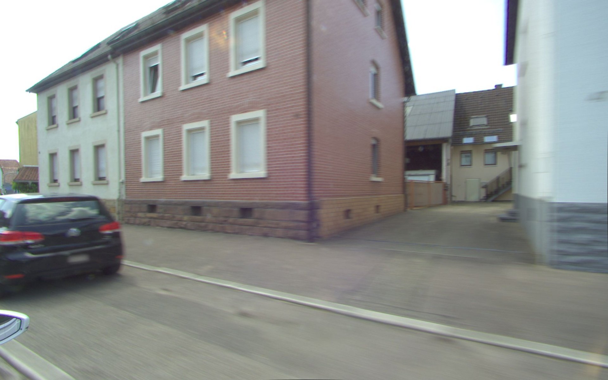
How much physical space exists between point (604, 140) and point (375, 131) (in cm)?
792

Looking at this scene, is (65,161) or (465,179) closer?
(65,161)

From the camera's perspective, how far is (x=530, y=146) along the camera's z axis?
8.34 meters

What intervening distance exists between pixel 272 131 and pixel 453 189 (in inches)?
870

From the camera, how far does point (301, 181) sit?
817cm

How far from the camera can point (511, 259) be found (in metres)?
6.18

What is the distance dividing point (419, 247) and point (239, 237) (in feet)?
15.9

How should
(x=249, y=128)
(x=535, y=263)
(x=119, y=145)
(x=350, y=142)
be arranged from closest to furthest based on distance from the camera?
(x=535, y=263) < (x=249, y=128) < (x=350, y=142) < (x=119, y=145)

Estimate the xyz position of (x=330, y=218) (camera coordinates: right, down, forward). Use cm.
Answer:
(77, 62, 908)

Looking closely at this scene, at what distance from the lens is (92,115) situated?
14100mm

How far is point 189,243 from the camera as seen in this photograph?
26.4 ft

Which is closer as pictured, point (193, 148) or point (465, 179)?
point (193, 148)

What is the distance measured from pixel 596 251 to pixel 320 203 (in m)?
5.57

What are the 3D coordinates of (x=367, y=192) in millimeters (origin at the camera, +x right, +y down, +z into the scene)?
(2393, -140, 11857)

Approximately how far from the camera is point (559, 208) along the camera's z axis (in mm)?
5271

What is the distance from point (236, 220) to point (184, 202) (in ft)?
8.14

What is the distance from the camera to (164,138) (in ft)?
37.4

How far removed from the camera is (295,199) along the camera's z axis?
8.29 meters

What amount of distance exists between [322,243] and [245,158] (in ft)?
11.4

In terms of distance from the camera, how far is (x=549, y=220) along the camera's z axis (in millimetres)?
5474

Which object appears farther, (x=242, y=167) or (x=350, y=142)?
(x=350, y=142)

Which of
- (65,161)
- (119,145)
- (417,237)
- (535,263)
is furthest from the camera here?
(65,161)

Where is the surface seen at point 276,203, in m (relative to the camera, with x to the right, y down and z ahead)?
(-0.76, 0.20, 8.55)
